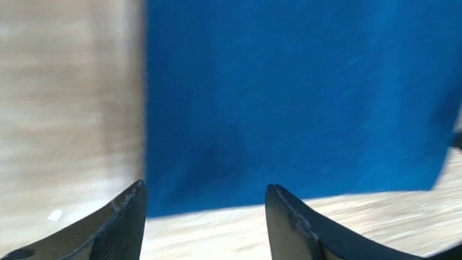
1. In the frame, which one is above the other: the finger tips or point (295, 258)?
the finger tips
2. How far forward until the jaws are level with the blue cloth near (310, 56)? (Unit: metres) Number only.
0.074
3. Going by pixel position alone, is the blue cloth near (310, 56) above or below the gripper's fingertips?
above
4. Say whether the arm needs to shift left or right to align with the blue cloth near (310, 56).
right
